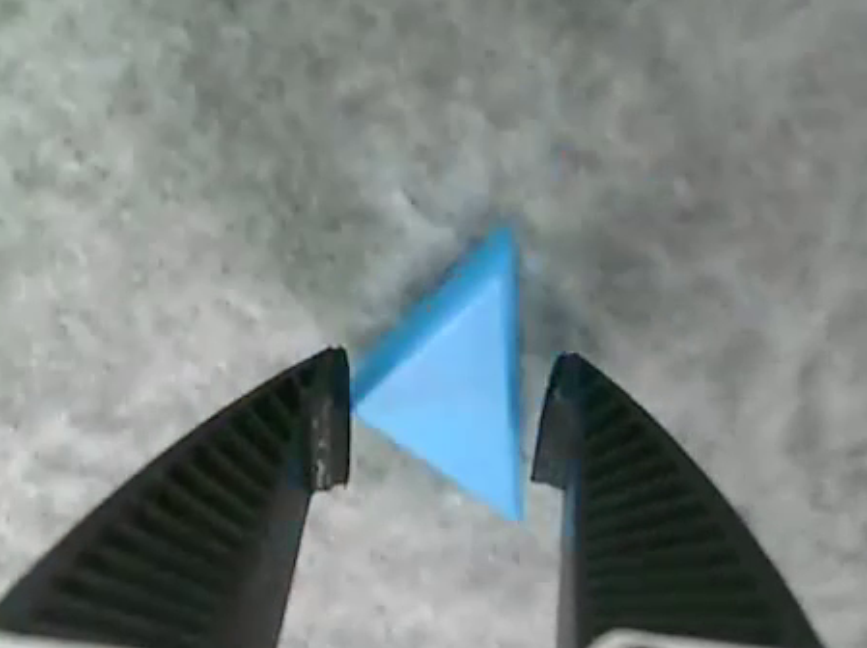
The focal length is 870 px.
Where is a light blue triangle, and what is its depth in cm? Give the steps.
Location: (454, 380)
Endpoints: (351, 377), (519, 373)
Size in the image = √((519 − 351)² + (377 − 373)²) = 168 px
Real size ≈ 2.5 cm
Distance from the camera = focal length × real size ÷ size in the image = 870 × 2.5 ÷ 168 = 12.9 cm
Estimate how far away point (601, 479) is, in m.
0.101
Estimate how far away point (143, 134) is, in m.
0.116
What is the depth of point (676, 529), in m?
0.093
